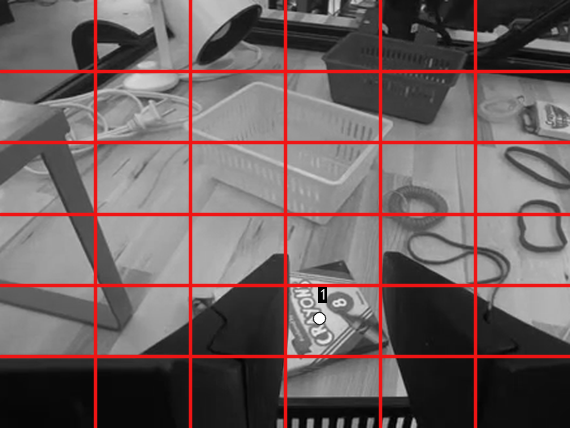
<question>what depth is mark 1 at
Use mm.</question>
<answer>Approximately 270 millimeters</answer>
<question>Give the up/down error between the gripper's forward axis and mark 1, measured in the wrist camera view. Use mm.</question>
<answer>Down: 109 millimeters</answer>
